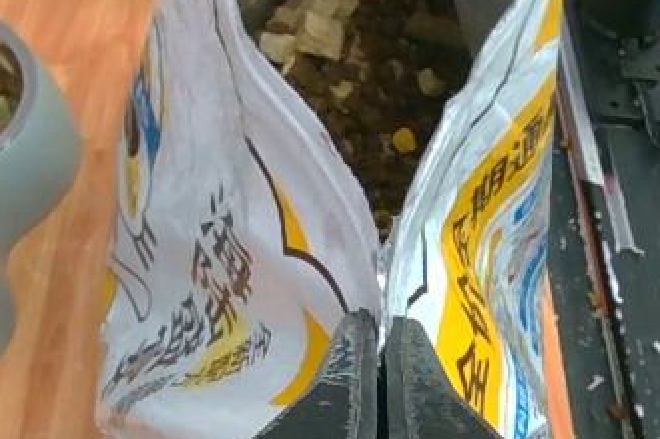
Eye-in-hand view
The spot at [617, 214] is 0.0 centimeters above the tabletop.
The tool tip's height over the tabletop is 27.1 centimeters.
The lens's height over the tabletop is 40.2 centimeters.
